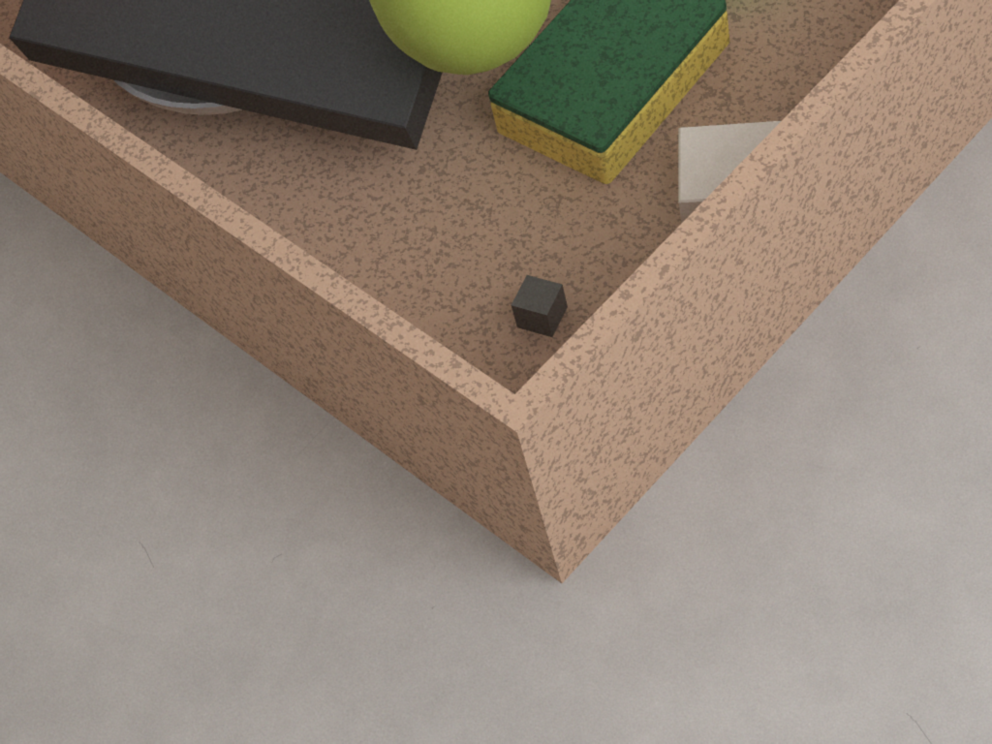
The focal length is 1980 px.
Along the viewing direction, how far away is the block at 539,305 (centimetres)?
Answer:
87.3
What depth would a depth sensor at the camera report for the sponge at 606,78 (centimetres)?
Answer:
92.4
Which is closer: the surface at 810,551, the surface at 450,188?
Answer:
surface at 810,551
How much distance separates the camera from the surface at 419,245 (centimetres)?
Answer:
92.5
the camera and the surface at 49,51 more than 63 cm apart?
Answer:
Yes
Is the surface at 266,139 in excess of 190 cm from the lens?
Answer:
No
